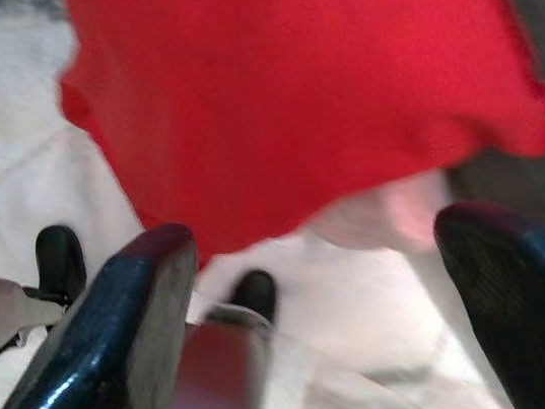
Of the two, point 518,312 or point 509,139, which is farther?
point 509,139

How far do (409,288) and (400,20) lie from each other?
0.52 m

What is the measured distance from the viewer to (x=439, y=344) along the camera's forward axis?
640 millimetres

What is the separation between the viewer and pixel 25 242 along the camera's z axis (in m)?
0.69

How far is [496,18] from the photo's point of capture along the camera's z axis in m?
0.20

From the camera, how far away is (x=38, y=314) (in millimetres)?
510

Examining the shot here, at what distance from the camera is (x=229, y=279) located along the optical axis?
0.66 meters

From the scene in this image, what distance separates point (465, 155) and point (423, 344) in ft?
1.67

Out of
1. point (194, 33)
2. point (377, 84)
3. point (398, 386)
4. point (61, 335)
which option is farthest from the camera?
point (398, 386)

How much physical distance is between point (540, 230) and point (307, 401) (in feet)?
2.18

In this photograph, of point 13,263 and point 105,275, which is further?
point 13,263

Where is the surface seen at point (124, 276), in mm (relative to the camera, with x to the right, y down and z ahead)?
(-24, 11, 64)

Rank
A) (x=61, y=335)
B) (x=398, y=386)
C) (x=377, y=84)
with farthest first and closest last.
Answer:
(x=398, y=386)
(x=377, y=84)
(x=61, y=335)

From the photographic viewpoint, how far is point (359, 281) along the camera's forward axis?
0.65 meters

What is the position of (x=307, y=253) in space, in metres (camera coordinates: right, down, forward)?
(0.054, 0.077, 0.650)

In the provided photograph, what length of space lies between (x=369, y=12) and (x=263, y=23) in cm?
5.2

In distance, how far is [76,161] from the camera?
0.68 meters

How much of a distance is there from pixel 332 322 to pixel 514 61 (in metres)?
0.52

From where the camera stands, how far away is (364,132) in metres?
0.21

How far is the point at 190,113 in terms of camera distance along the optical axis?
0.28m

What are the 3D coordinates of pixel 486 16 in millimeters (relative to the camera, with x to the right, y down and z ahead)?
(104, -91, 201)

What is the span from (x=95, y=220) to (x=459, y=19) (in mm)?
623

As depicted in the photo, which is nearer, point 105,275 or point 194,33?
point 105,275
